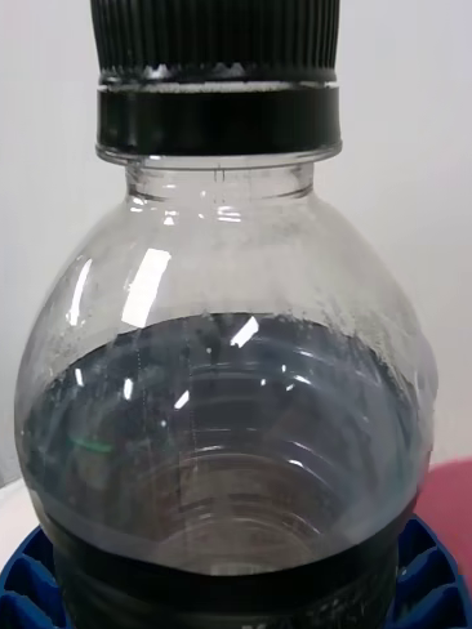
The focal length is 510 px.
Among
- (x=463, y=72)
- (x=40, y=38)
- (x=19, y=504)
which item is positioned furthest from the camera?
(x=19, y=504)

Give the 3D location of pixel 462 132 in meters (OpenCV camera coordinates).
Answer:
(0.152, -0.123, 0.346)

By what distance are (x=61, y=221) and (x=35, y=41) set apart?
0.720 feet

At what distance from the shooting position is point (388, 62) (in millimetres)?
365

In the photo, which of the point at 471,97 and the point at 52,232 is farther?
the point at 52,232

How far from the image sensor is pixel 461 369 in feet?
1.266

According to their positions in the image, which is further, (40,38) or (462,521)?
(40,38)

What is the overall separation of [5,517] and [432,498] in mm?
750

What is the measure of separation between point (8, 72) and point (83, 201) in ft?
0.681

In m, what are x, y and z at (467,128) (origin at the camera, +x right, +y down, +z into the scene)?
(0.154, -0.124, 0.343)

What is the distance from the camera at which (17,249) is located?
79.6cm

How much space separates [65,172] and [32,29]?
0.557ft

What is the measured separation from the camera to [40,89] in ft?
2.101

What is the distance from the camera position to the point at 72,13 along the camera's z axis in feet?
1.858

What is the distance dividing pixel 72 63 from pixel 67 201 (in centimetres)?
16.8

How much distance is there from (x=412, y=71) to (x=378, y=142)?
0.166ft

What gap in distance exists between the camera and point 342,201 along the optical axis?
415 mm

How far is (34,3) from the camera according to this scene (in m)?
0.602

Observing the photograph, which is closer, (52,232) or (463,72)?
(463,72)

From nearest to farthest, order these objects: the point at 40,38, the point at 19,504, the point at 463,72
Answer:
the point at 463,72
the point at 40,38
the point at 19,504

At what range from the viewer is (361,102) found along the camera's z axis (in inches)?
15.12

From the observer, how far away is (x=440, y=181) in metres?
0.362

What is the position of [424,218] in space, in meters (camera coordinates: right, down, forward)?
(0.138, -0.070, 0.376)
